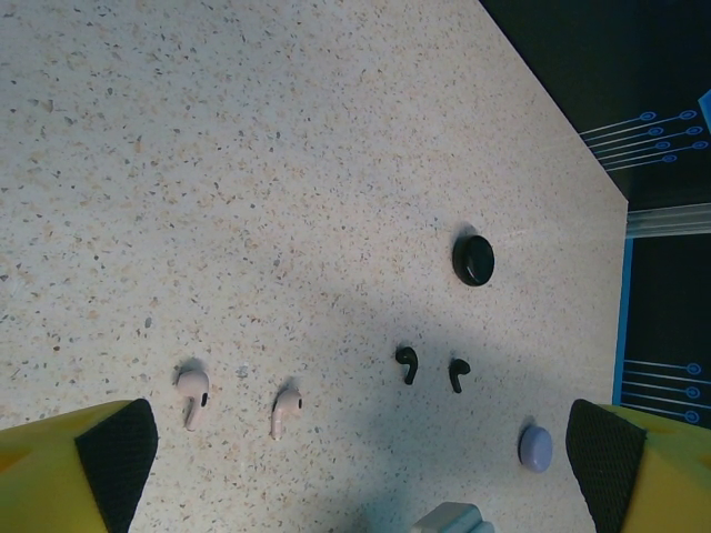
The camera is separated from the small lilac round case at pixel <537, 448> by 18.4 in.
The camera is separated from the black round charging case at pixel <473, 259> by 15.7 in.
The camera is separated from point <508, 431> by 18.3 in.
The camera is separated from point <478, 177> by 17.4 in.
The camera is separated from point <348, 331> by 12.6 in.
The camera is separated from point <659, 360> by 28.0 in.
